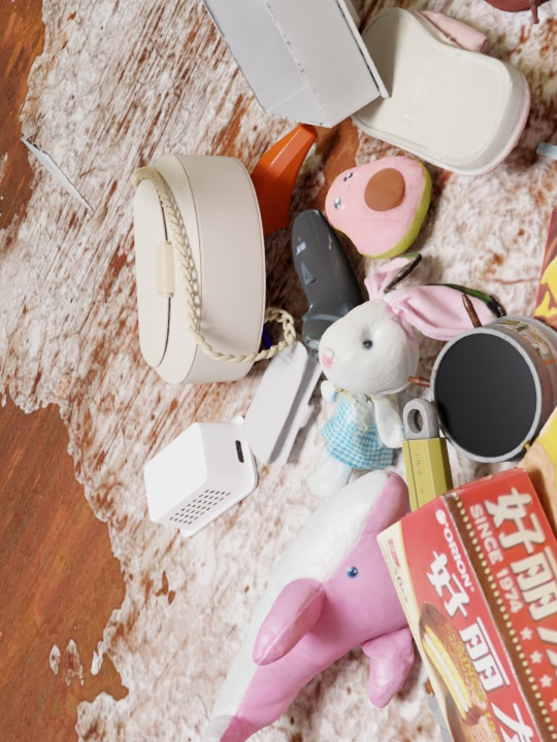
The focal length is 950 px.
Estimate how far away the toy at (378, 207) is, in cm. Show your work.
Edges: (324, 205), (430, 205)
Actual size across the line of sight: about 8.9 cm
Size in pixels = 430 - 324 = 106 px
Depth = focal length * actual size / size in pixels = 950 * 8.9 / 106 = 79.8 cm
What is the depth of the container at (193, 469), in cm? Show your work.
Edges: (147, 513), (247, 441)
Actual size across the line of sight: about 12.0 cm
Size in pixels = sqrt((247 - 147)^2 + (513 - 441)^2) = 123 px
Depth = focal length * actual size / size in pixels = 950 * 12.0 / 123 = 92.7 cm
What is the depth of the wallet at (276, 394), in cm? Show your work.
Edges: (311, 351), (257, 460)
Actual size across the line of sight: about 11.1 cm
Size in pixels = sqrt((311 - 257)^2 + (460 - 351)^2) = 122 px
Depth = focal length * actual size / size in pixels = 950 * 11.1 / 122 = 86.4 cm
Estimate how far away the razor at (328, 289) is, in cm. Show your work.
Edges: (301, 211), (316, 351)
Actual size across the line of sight: about 12.1 cm
Size in pixels = sqrt((316 - 301)^2 + (351 - 211)^2) = 141 px
Depth = focal length * actual size / size in pixels = 950 * 12.1 / 141 = 81.5 cm
